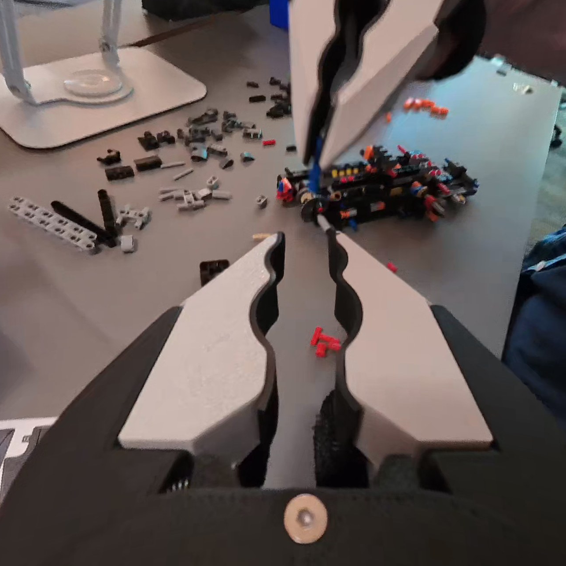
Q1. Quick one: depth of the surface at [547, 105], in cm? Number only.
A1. 55.6

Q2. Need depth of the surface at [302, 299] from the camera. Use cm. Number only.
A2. 28.7

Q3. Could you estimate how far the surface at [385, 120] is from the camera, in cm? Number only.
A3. 47.2

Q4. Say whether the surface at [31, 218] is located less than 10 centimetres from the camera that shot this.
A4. No.

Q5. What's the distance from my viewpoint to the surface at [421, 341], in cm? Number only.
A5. 8.1

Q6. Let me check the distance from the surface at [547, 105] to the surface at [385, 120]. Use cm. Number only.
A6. 32.5

